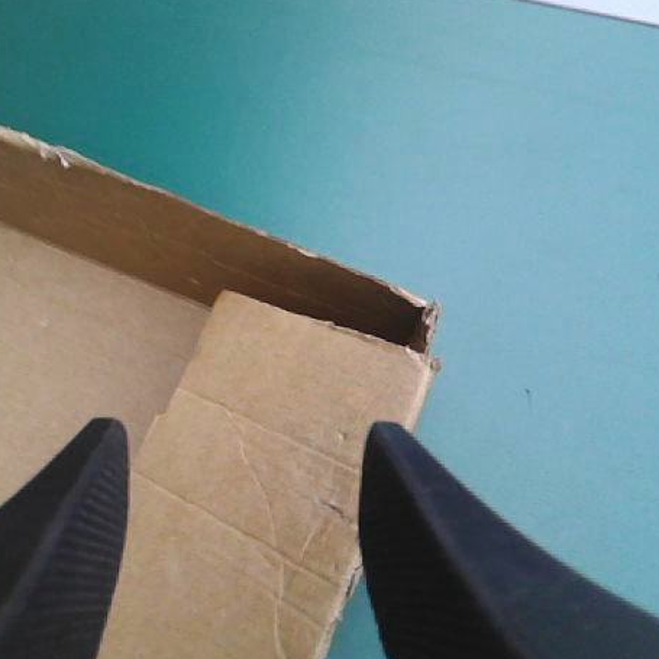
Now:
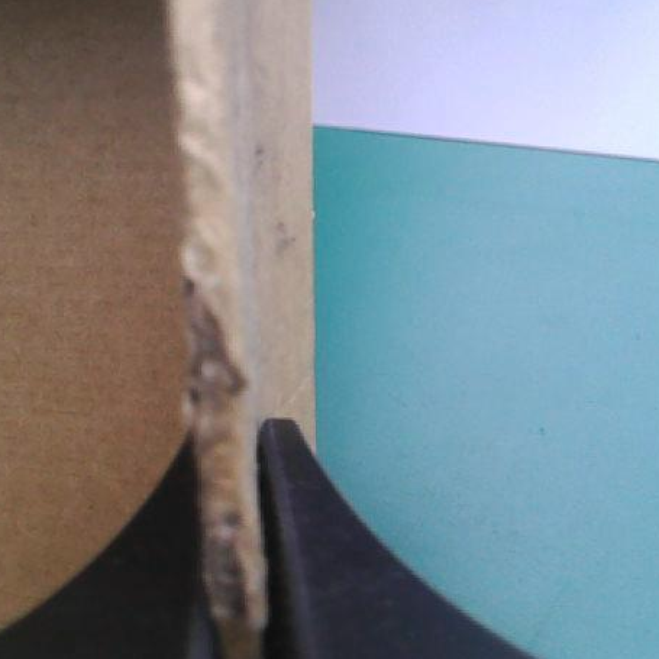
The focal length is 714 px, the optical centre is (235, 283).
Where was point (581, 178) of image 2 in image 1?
[595, 43]
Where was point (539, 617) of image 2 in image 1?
hidden
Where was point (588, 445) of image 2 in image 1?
[570, 411]
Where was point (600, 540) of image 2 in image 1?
[573, 536]
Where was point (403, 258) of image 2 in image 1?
[351, 143]
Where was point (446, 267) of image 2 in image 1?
[408, 159]
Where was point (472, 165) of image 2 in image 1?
[453, 14]
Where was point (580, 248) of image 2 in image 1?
[584, 142]
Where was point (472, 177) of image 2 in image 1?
[452, 31]
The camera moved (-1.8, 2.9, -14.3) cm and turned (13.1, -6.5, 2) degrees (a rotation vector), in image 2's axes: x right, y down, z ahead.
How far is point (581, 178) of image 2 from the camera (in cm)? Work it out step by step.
Match in image 1: (595, 43)
Lens distortion: small
With the camera's turn undone = (595, 43) rotated by (-13.1, 6.5, -2) degrees = (675, 191)
Disparity in x = 675 - 581 = 94 px
Pixels from centre = 675 - 235 = 440 px
Depth = (focal length × move right - pixels from centre × move ahead) / disparity = (714 × (-1.8) - 440 × (-14.3)) / 94 = (-1285.2 - (-6292)) / 94 = 5006.8 / 94 = 53.3 cm
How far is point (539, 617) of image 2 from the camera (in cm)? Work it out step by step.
Match in image 1: hidden, so can't triangulate
Depth ≈ 40.6 cm
